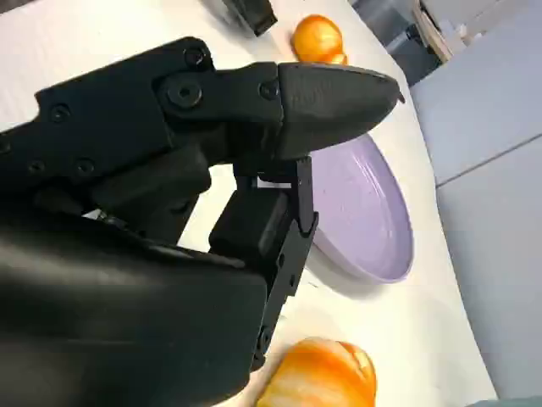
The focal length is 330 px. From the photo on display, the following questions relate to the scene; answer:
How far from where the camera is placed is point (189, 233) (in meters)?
0.198

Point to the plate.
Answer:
(366,211)
